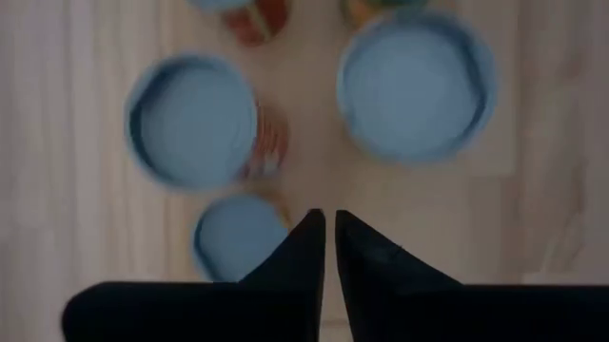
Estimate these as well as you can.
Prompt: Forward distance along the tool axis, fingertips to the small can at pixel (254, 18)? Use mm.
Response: 110

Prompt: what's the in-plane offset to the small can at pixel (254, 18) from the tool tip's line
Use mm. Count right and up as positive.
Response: -42, 81

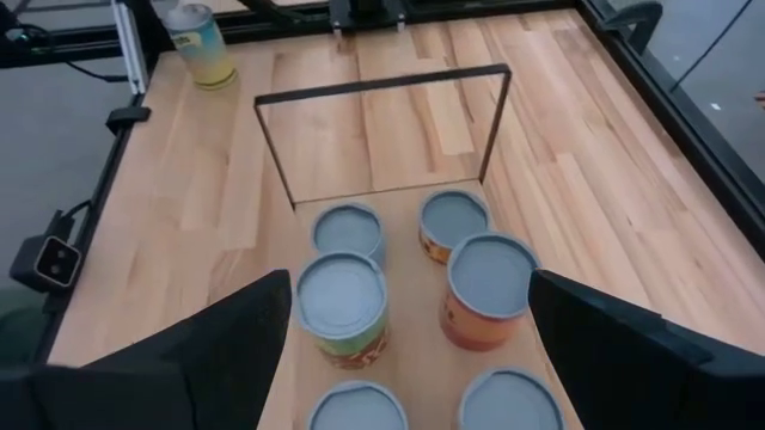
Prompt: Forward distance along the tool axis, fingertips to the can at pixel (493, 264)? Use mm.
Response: 148

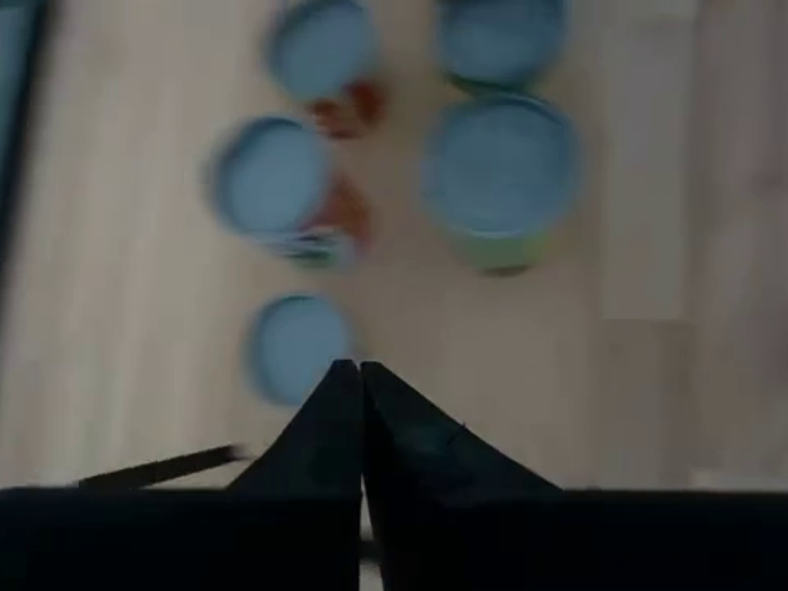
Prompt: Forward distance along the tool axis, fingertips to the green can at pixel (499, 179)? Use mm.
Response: 132

